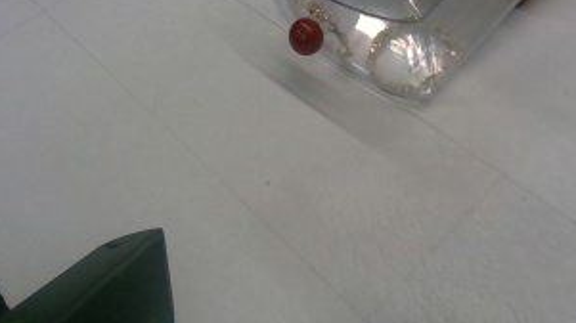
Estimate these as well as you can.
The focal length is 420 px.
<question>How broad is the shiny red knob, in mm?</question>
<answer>16</answer>
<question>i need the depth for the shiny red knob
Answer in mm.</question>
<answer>198</answer>
